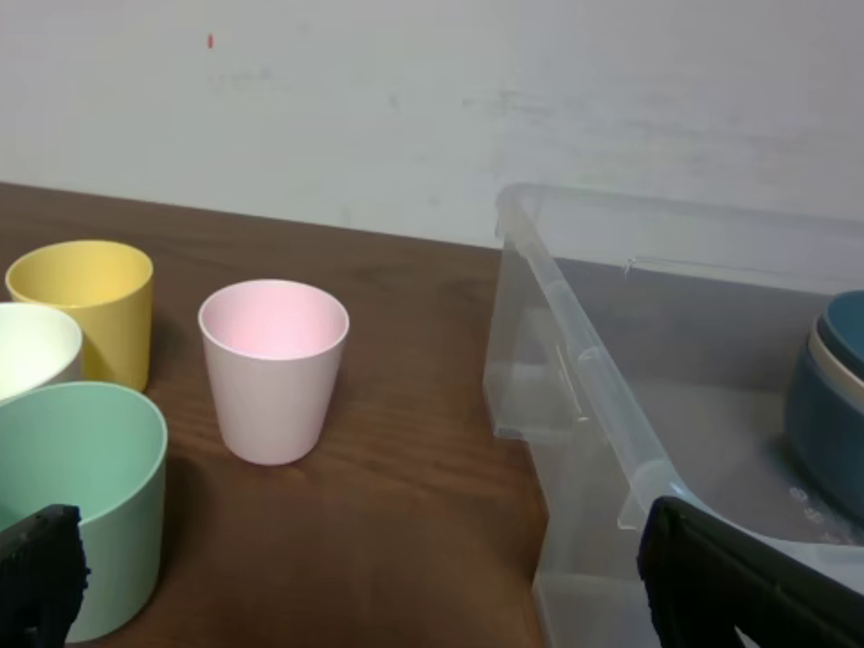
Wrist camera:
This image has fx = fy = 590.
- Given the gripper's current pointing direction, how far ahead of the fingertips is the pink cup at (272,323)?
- 23.7cm
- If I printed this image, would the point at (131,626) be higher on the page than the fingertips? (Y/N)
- N
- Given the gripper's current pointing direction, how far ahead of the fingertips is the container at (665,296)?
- 28.7cm
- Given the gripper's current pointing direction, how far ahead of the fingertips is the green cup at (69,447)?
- 13.4cm
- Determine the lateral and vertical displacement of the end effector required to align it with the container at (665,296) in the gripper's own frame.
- right 20.9cm / down 8.1cm
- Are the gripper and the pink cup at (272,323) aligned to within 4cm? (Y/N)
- N
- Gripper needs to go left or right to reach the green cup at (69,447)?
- left
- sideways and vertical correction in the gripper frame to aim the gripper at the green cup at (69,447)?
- left 12.3cm / down 8.8cm
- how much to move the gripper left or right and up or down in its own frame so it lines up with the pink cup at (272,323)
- left 4.6cm / down 7.7cm
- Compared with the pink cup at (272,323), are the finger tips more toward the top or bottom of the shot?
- bottom
